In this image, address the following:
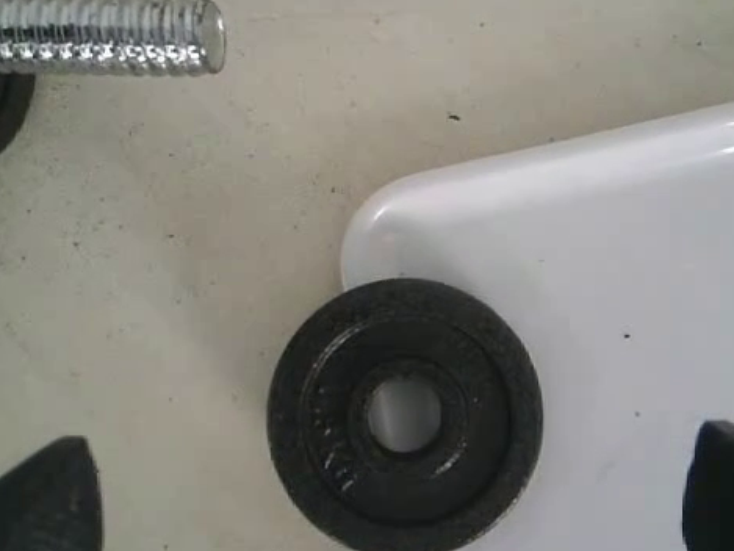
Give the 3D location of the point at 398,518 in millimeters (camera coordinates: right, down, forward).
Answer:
(10, 79, 252)

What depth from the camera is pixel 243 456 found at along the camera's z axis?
28.4 centimetres

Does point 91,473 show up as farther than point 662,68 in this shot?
No

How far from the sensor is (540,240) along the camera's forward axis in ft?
0.877

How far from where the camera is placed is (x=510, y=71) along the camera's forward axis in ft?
0.889

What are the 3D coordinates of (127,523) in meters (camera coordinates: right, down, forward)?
(-0.088, 0.092, 0.289)

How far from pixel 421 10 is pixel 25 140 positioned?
6.09 inches

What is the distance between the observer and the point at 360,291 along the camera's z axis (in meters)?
0.253

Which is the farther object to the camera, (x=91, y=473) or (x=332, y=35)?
(x=332, y=35)

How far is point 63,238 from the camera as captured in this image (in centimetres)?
29.3

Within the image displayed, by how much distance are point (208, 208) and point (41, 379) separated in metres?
0.090

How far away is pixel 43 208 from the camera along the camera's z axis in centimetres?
29.4

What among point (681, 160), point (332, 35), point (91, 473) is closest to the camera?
point (91, 473)

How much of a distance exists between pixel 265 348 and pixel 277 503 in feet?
0.185

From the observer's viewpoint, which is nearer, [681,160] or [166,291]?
[681,160]

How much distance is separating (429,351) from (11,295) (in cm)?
16.0

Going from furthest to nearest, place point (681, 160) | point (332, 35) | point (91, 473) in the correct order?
point (332, 35) → point (681, 160) → point (91, 473)

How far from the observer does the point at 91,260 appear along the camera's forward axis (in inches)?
11.48

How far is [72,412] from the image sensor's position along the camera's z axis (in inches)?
11.52

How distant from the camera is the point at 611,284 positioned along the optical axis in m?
0.264

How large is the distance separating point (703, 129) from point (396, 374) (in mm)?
130

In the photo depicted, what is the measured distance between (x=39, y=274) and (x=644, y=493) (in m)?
0.232

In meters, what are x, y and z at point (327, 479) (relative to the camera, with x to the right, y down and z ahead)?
(-0.013, 0.067, 0.252)
